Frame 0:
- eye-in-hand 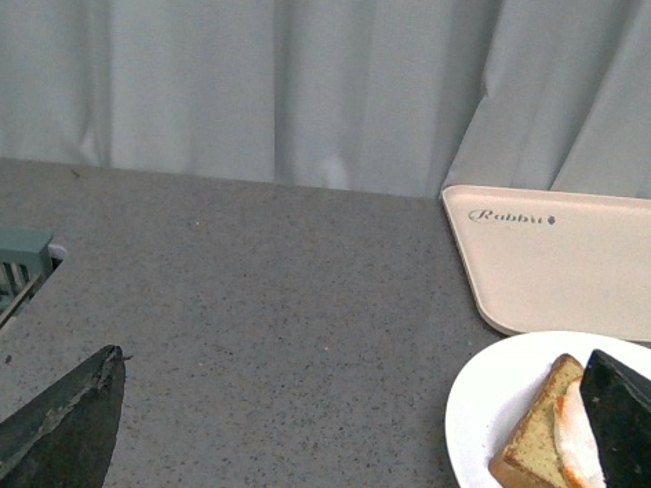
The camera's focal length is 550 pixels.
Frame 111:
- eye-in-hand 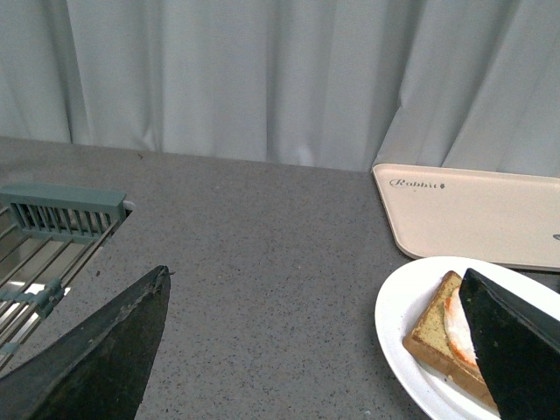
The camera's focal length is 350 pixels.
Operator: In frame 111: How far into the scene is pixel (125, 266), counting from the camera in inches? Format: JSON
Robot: {"value_in": 16.7}
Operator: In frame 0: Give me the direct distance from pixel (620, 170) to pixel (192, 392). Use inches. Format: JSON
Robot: {"value_in": 22.2}
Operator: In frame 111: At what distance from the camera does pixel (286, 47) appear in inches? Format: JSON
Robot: {"value_in": 22.3}
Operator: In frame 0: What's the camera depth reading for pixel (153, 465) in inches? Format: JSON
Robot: {"value_in": 12.9}
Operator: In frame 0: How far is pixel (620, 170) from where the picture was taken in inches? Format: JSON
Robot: {"value_in": 26.5}
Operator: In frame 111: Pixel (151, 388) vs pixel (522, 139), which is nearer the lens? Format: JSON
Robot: {"value": "pixel (151, 388)"}
